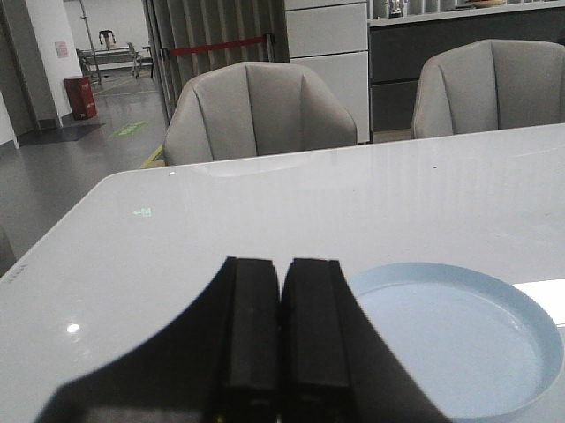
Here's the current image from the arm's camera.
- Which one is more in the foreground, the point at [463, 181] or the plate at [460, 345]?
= plate at [460, 345]
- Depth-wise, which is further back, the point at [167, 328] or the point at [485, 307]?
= point at [485, 307]
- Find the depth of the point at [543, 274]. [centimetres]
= 43.1
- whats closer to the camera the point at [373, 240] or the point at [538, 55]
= point at [373, 240]
